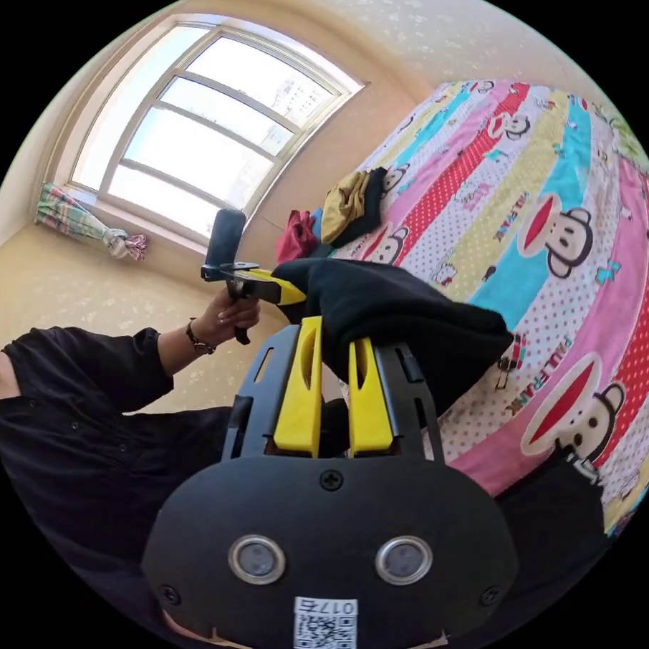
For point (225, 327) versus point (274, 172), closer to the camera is point (225, 327).
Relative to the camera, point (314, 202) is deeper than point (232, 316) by 94.5 cm.
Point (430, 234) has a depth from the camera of 43.5 cm.
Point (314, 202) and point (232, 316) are 125.9 cm apart.
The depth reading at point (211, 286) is 150.1 cm.
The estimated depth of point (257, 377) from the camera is 8.2 cm.
